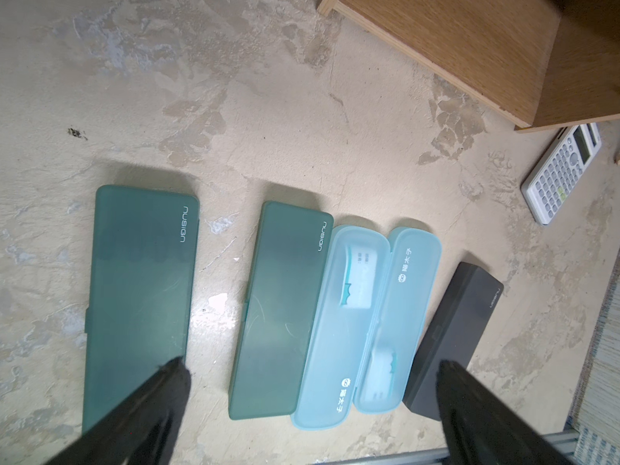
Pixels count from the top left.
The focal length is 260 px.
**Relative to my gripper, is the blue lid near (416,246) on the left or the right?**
Right.

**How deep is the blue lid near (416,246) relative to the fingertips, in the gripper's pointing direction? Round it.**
20 centimetres.

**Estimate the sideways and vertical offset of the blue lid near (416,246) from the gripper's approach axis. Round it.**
12 centimetres right / 7 centimetres down.

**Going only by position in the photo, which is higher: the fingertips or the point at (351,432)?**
The fingertips.

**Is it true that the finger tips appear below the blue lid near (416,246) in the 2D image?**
Yes.

